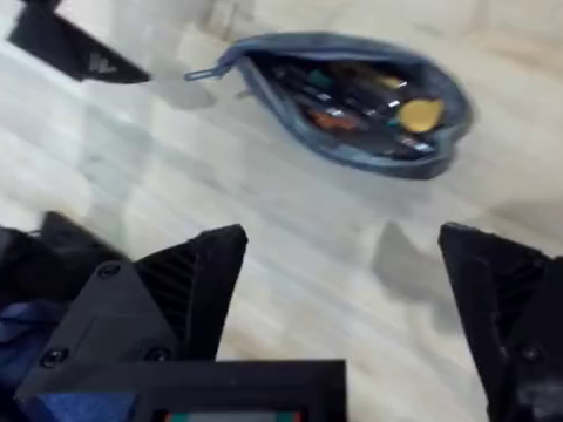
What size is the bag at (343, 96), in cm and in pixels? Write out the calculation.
Physical size ~ 23.4 cm
Opposite edges: (222, 56), (461, 135)
Apparent size = sqrt((461 - 222)**2 + (135 - 56)**2) = 252 px
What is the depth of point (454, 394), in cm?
41.1
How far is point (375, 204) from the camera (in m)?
0.433
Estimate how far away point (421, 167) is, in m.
0.418
